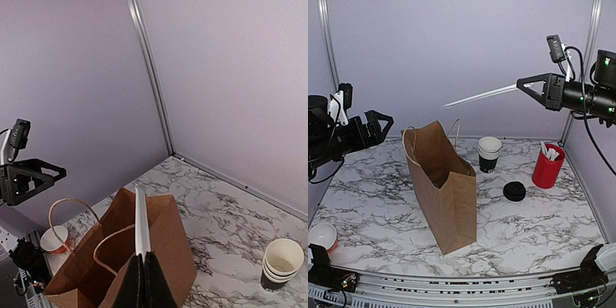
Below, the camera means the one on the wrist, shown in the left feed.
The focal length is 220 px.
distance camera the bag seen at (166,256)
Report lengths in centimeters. Roughly 35.9 centimetres.
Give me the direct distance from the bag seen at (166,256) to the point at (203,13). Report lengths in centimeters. Roughly 64.9 centimetres.
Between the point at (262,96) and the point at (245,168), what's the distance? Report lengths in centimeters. Roughly 28.9 centimetres.
